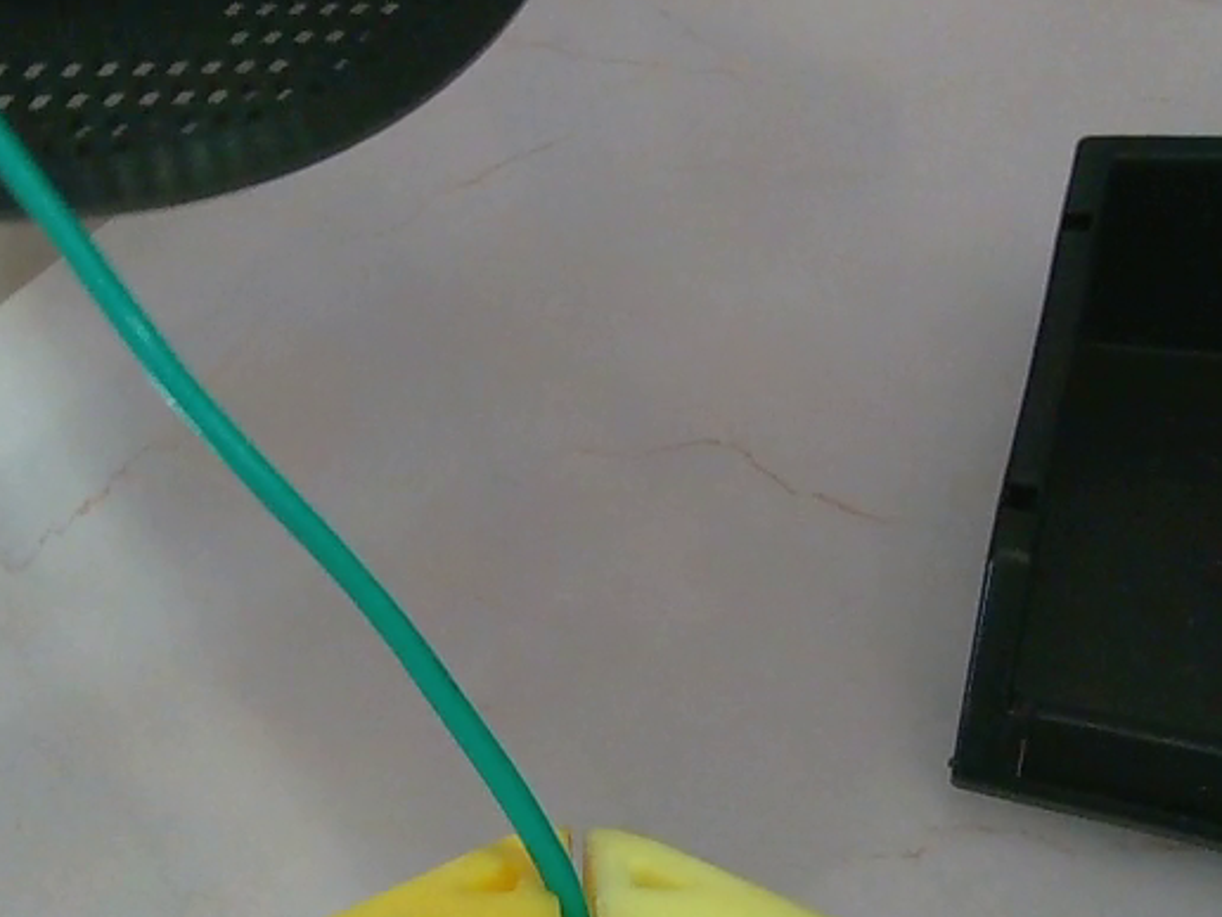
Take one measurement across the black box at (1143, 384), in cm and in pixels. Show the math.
Physical span ≈ 18.3 cm
Edges: (1143, 138), (1143, 823)
Apparent span = 823 − 138 = 685 px
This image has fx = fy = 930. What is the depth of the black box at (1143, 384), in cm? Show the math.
Distance from the camera = focal length × physical span ÷ apparent span = 930 × 18.3 ÷ 685 = 24.8 cm
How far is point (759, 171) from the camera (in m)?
0.410
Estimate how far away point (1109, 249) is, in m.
0.279
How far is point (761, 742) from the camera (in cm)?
28.6
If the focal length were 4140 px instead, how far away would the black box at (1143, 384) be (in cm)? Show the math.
Distance from the camera = focal length × physical span ÷ apparent span = 4140 × 18.3 ÷ 685 = 110.6 cm
